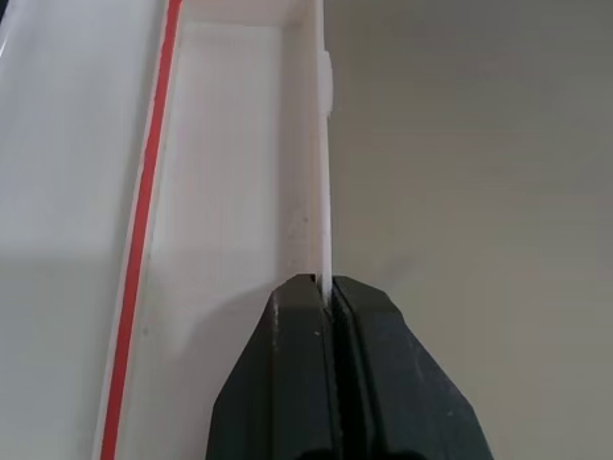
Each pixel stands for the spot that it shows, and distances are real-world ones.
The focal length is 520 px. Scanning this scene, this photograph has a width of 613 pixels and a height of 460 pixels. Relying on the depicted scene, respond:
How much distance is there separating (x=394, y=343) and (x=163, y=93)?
93mm

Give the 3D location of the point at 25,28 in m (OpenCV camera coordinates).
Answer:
(-0.071, -0.051, 0.131)

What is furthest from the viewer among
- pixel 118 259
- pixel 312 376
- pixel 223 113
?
pixel 223 113

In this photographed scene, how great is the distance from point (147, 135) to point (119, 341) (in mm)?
52

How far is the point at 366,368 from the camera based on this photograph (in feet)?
0.220

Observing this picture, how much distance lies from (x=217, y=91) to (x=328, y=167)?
0.041 m

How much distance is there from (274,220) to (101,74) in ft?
0.193

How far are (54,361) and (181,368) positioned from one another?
0.93 inches

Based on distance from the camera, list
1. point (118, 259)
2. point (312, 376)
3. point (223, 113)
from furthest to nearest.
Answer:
point (223, 113), point (118, 259), point (312, 376)

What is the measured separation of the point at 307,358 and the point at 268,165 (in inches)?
2.65

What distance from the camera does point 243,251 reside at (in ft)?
0.374

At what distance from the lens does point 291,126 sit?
0.132 metres

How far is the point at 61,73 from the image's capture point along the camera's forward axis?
0.128m

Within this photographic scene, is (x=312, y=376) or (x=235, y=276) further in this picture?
(x=235, y=276)

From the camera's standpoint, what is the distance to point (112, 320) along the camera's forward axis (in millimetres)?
101

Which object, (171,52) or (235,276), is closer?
(235,276)

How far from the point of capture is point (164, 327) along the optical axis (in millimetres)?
102

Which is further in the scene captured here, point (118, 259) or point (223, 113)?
point (223, 113)

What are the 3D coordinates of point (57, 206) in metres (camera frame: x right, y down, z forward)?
(-0.054, -0.005, 0.111)

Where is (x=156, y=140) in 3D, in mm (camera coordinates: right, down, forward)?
(-36, -21, 125)

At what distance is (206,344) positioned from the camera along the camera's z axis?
3.98 inches

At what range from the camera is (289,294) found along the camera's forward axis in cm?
8.6

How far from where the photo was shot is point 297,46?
0.146 metres
